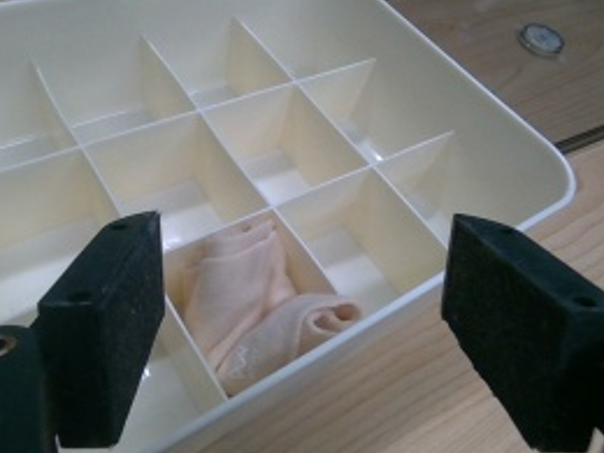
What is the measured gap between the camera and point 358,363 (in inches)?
9.28

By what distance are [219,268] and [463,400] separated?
0.134 m

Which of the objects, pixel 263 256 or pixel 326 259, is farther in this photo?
pixel 326 259

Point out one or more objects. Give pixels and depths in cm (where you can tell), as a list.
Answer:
- clear lid [565, 52]
- cream compartment tray [482, 140]: 25.7 cm
- folded peach cloth [263, 300]: 19.5 cm

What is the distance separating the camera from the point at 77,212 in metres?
0.243

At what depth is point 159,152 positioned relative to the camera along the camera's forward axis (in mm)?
246

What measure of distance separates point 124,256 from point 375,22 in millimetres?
247

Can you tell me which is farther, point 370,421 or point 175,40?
point 175,40

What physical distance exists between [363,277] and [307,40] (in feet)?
0.521

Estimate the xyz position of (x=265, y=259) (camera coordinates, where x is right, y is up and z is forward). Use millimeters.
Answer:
(-15, -13, 200)

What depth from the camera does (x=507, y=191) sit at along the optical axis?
0.822 feet

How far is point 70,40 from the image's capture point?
244 mm

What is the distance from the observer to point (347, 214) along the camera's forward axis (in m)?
0.269

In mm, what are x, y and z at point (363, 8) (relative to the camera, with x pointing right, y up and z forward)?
(34, 123, 287)

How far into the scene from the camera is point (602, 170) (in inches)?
14.20

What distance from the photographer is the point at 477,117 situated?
25.6cm

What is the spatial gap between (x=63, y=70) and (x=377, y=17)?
173mm

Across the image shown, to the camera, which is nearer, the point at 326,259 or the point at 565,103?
the point at 326,259
